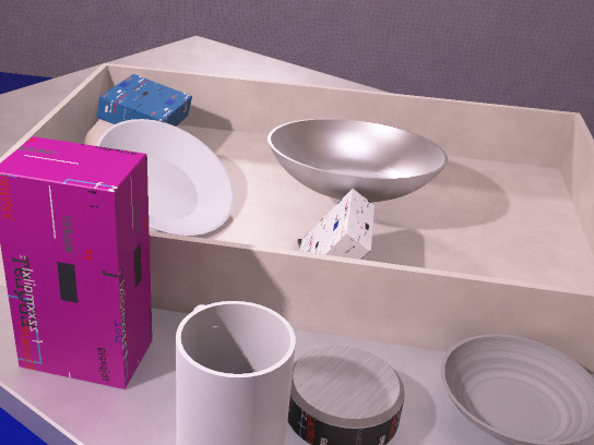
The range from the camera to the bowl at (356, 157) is 84.3 centimeters.
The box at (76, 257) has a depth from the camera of 50.7 centimeters.
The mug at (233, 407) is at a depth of 43.9 centimeters.
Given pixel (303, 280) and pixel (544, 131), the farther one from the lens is pixel (544, 131).
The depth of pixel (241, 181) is 86.7 centimeters.
